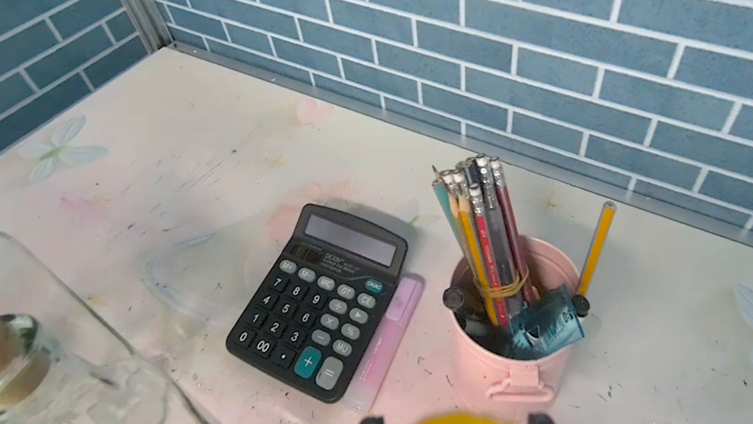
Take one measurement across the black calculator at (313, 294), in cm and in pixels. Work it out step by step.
Real size ≈ 11.8 cm
Opposite edges: (269, 271), (376, 327)
Size in the image = √((376 - 269)² + (327 - 271)²) = 121 px
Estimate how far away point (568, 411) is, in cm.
38.7
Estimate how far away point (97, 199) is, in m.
0.553
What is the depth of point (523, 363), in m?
0.301
